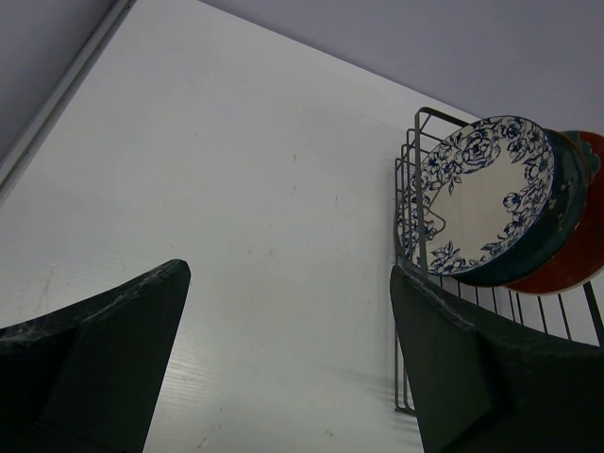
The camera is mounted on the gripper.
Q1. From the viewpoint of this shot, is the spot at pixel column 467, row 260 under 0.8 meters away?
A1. Yes.

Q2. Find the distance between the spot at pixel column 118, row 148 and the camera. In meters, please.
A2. Approximately 0.452 meters.

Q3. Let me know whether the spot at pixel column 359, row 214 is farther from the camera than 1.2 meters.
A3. No.

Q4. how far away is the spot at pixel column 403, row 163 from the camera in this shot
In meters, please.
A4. Approximately 0.609 meters.

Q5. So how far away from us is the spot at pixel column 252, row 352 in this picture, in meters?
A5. Approximately 0.401 meters.

